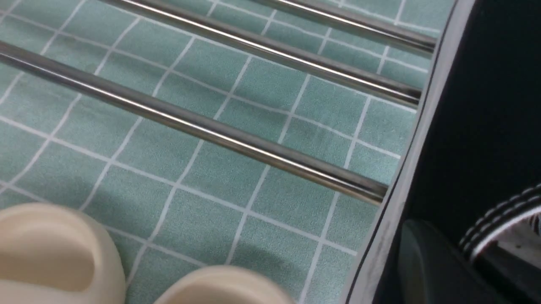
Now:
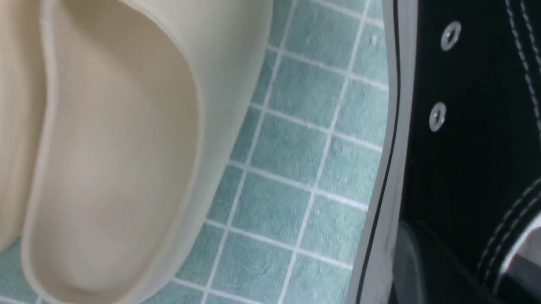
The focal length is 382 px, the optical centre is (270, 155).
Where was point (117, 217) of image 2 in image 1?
out of view
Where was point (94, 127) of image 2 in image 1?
out of view
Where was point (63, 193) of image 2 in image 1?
out of view
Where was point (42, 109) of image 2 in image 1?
out of view
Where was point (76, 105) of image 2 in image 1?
out of view
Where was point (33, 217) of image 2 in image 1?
out of view
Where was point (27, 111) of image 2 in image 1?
out of view
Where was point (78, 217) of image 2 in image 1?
out of view
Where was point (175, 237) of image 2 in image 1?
out of view
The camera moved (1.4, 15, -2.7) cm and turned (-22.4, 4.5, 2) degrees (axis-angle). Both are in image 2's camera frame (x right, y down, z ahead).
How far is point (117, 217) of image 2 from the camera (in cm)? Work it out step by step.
Same point in image 1: out of view, so can't triangulate
Estimated depth ≈ 23.1 cm
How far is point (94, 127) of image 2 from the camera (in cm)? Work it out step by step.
Same point in image 1: out of view, so can't triangulate
Estimated depth ≈ 22.1 cm
